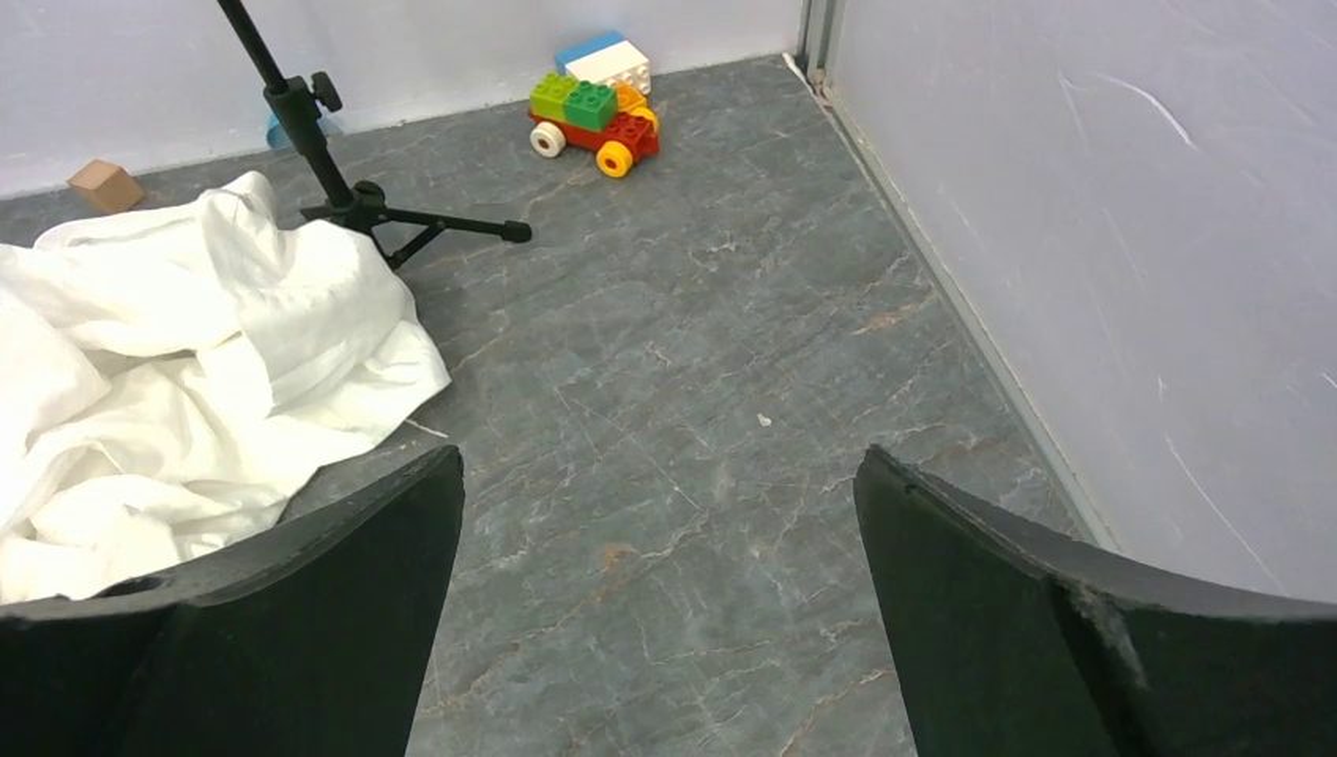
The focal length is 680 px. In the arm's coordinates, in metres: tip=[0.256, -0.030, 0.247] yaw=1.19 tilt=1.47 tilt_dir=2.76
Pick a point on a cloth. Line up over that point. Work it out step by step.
Cloth: pixel (219, 358)
Going straight down, the gripper lands at: (686, 670)
Offset right in the image ~ -0.270 m
Offset up in the image ~ 0.162 m
Image right, in the arm's axes = (cos(yaw), sin(yaw)) = (cos(1.19), sin(1.19)) = (0.372, 0.928)
Image up, in the arm's axes = (-sin(yaw), cos(yaw)) = (-0.928, 0.372)
Move = offset right * image right + offset up * image up = -0.270 * (0.372, 0.928) + 0.162 * (-0.928, 0.372) = (-0.251, -0.190) m
New position = tip + move = (0.256, -0.030) + (-0.251, -0.190) = (0.005, -0.220) m
Distance to move = sqrt((-0.251)**2 + (-0.190)**2) = 0.315 m
Lined up to begin with (within 0.02 m)? 0.315 >= 0.02, so no
